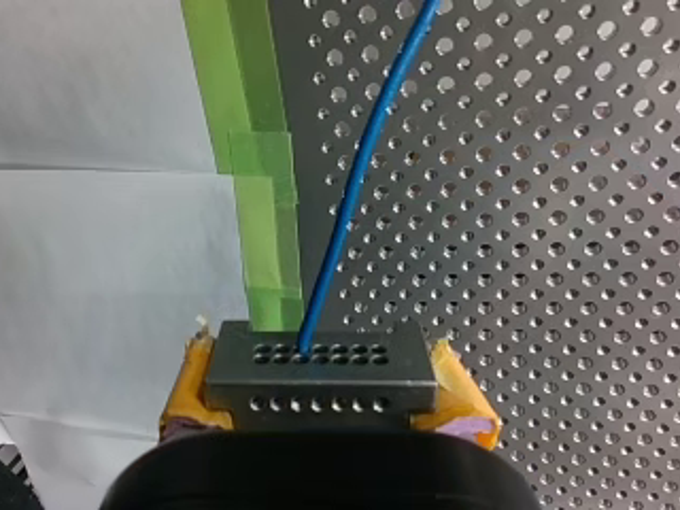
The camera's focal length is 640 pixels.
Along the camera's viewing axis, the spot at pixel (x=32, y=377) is 54.7 centimetres out.
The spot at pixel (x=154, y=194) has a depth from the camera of 42.4 centimetres.
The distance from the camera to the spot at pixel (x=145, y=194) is 42.6 centimetres.
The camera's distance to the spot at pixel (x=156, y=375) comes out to 50.6 centimetres.
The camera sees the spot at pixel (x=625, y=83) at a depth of 34.1 centimetres.
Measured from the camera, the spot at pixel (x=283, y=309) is 44.1 centimetres away.
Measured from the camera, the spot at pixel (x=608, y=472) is 44.9 centimetres away.
